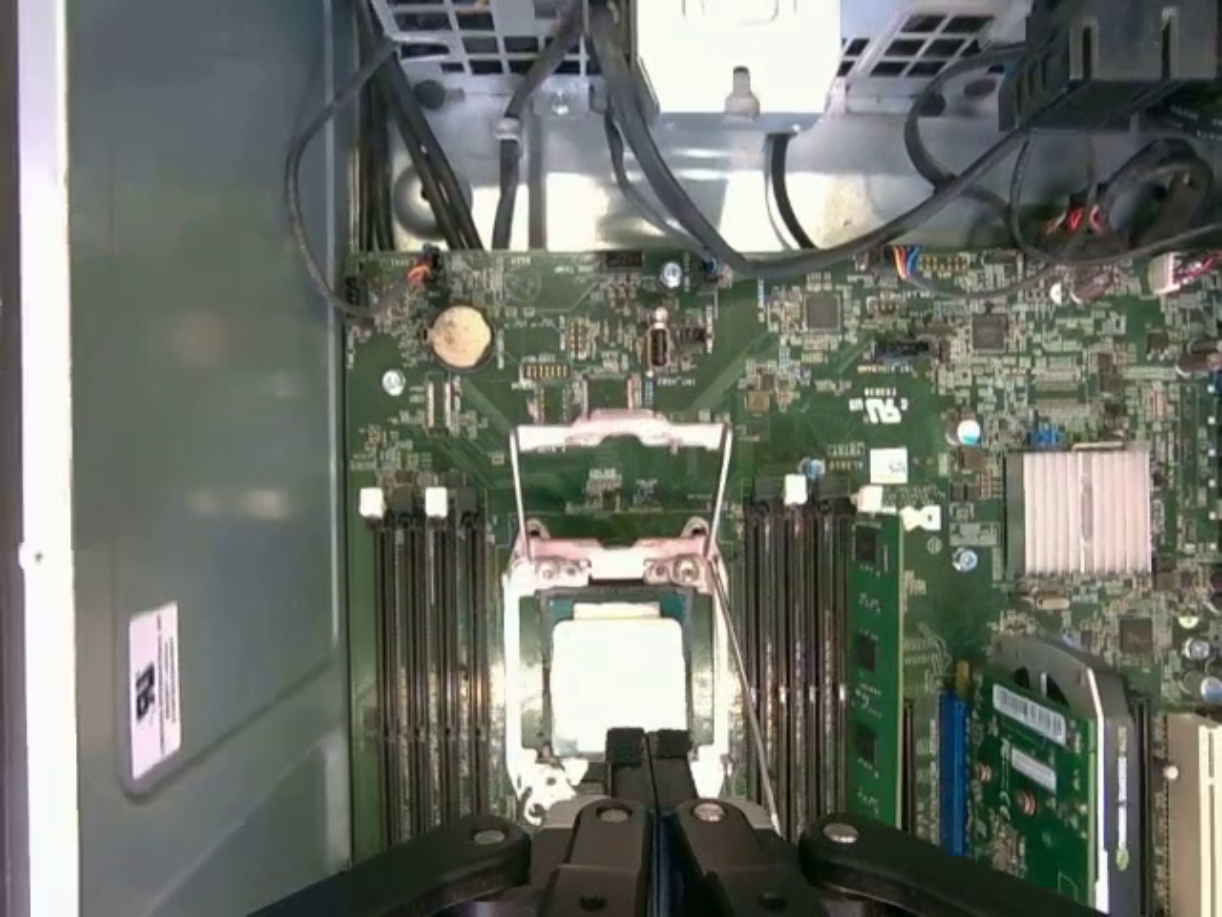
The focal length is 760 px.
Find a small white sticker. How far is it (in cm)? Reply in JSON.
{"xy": [155, 705], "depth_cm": 14.7}
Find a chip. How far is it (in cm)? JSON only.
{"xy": [990, 329], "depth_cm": 26.3}
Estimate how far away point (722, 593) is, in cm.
25.2
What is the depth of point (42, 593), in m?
0.108
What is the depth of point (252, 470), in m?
0.193
